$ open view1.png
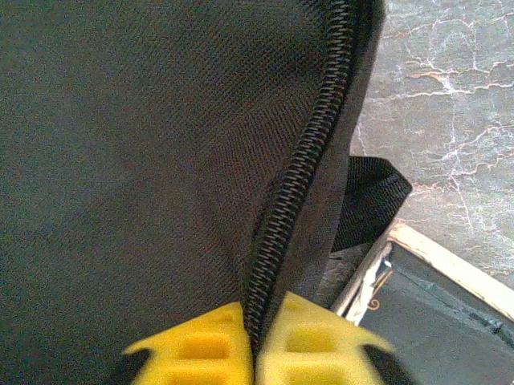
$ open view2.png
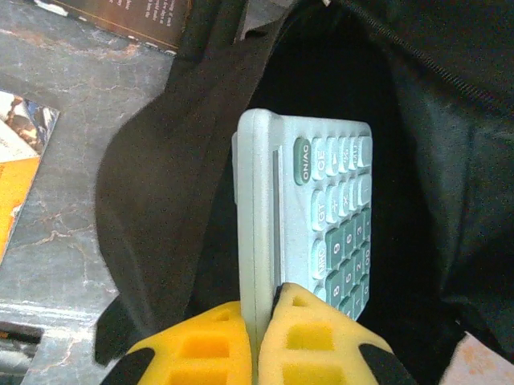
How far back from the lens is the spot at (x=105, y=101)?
About 28.2 centimeters.
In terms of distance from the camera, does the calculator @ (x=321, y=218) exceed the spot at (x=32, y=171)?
Nope.
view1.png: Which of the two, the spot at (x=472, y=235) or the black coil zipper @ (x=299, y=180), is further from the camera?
The spot at (x=472, y=235).
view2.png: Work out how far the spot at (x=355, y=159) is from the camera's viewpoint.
About 15.7 centimeters.
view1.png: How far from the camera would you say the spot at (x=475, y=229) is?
About 14.3 centimeters.
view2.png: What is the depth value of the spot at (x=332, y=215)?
About 13.5 centimeters.
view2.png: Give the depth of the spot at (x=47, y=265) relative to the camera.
About 27.7 centimeters.
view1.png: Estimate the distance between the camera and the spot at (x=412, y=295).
About 13.3 centimeters.
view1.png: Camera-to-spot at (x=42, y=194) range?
About 18.4 centimeters.
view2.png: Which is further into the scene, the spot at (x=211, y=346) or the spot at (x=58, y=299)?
The spot at (x=58, y=299).
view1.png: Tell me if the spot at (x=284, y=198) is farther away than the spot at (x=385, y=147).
Nope.
